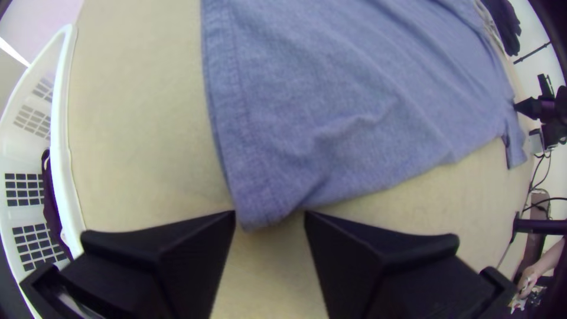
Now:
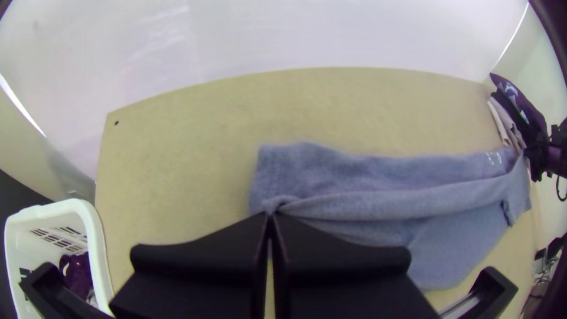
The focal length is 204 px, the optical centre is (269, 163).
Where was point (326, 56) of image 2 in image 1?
out of view
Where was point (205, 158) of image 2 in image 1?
out of view
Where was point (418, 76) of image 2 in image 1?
out of view
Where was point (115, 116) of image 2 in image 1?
out of view
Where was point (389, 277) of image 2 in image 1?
on the gripper
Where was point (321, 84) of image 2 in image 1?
out of view
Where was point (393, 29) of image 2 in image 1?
out of view
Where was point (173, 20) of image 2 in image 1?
out of view
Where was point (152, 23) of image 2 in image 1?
out of view
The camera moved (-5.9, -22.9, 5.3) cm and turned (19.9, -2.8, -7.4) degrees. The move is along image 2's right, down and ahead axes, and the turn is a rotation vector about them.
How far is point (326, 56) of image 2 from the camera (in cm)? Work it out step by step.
In image 1: out of view, so can't triangulate
Depth ≈ 38.6 cm
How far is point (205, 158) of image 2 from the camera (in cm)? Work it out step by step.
In image 1: out of view, so can't triangulate
Depth ≈ 19.7 cm
